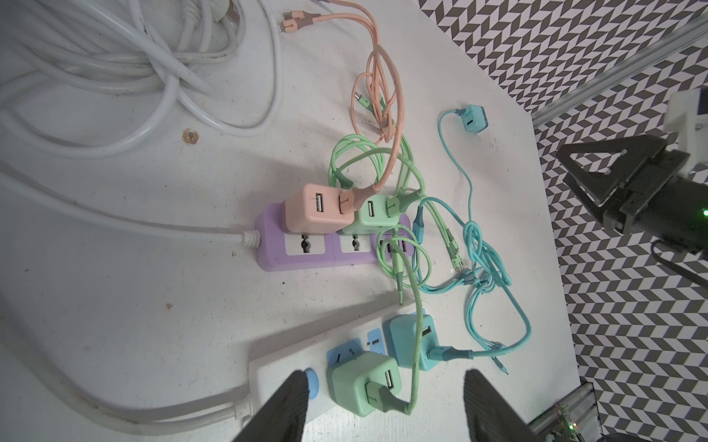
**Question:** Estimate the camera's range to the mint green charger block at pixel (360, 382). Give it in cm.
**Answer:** 17.1 centimetres

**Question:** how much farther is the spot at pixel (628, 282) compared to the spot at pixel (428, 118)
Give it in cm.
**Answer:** 19.0 centimetres

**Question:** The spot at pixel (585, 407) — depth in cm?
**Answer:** 57.0 centimetres

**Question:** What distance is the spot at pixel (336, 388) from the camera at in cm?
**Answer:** 18.7 centimetres

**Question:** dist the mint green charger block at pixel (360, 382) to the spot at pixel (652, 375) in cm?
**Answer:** 77.4 centimetres

